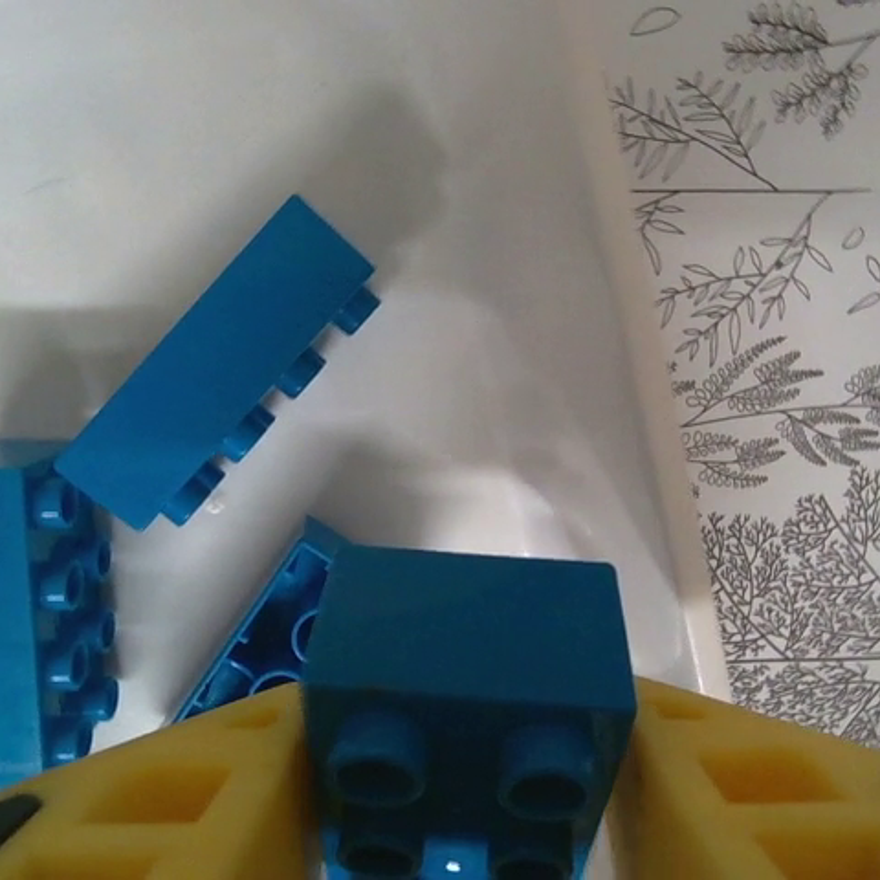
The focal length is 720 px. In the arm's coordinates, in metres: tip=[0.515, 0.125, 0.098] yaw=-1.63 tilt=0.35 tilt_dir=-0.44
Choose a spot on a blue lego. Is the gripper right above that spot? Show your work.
Blue lego: pixel (468, 644)
Where the gripper would land: (465, 712)
Gap right in the image ≈ -0.002 m
Gap up in the image ≈ 0.018 m
Image right, in the arm's axes = (cos(yaw), sin(yaw)) = (cos(-1.63), sin(-1.63)) = (-0.059, -0.998)
Image up, in the arm's axes = (-sin(yaw), cos(yaw)) = (0.998, -0.059)
Move = gap right * image right + gap up * image up = -0.002 * (-0.059, -0.998) + 0.018 * (0.998, -0.059) = (0.018, 0.001) m
Goal = tip + move = (0.515, 0.125) + (0.018, 0.001) = (0.533, 0.126) m
Length of the move = sqrt(0.018^2 + 0.001^2) = 0.018 m
Lined up (within 0.02 m)? 0.018 < 0.02, so yes
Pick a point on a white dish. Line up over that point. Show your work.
White dish: pixel (140, 147)
Where the gripper would land: (465, 712)
Gap right in the image ≈ -0.054 m
Gap up in the image ≈ 0.091 m
Image right, in the arm's axes = (cos(yaw), sin(yaw)) = (cos(-1.63), sin(-1.63)) = (-0.059, -0.998)
Image up, in the arm's axes = (-sin(yaw), cos(yaw)) = (0.998, -0.059)
Move = gap right * image right + gap up * image up = -0.054 * (-0.059, -0.998) + 0.091 * (0.998, -0.059) = (0.094, 0.049) m
Goal = tip + move = (0.515, 0.125) + (0.094, 0.049) = (0.609, 0.174) m
Length of the move = sqrt(0.094^2 + 0.049^2) = 0.106 m
Lined up before moving (within 0.02 m)? 0.106 >= 0.02, so no
